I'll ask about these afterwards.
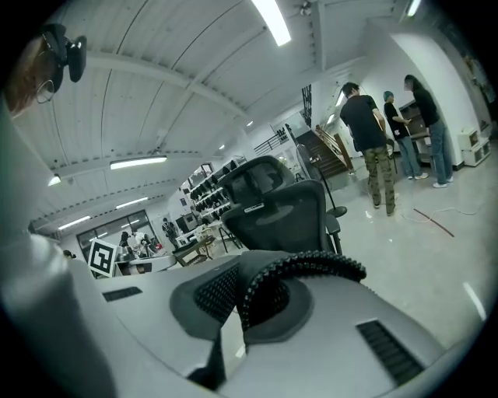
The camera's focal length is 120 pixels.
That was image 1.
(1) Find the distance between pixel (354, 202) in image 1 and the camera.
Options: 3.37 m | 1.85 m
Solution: 1.85 m
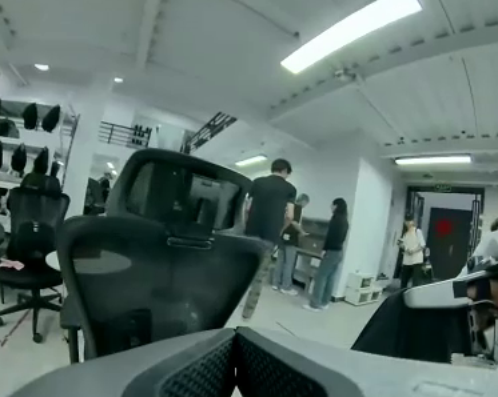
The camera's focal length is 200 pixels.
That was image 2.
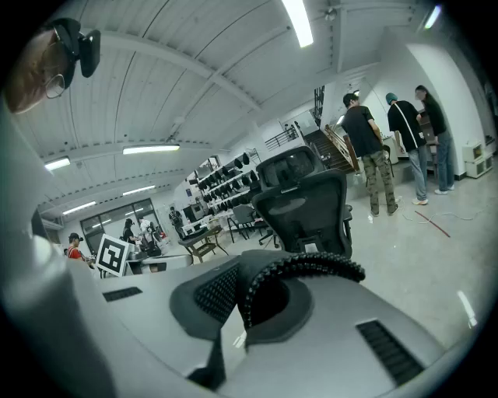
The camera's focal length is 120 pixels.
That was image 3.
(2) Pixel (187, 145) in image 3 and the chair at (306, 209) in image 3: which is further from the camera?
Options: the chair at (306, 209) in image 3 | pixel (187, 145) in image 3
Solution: pixel (187, 145) in image 3
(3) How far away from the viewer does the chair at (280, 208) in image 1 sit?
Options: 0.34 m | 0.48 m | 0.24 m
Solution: 0.48 m
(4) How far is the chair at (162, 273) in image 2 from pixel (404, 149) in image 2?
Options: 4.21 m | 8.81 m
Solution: 4.21 m
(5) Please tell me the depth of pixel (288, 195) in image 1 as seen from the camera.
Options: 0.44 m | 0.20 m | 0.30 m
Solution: 0.44 m
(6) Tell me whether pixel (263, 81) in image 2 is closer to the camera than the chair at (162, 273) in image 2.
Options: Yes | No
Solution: No
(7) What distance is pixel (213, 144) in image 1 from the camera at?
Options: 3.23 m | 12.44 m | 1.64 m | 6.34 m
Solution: 3.23 m
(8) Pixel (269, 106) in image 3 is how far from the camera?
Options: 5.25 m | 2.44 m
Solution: 2.44 m
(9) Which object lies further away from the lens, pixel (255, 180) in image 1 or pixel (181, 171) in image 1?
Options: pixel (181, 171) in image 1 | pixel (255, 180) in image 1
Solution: pixel (181, 171) in image 1
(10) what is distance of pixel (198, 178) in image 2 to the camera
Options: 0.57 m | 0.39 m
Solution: 0.39 m
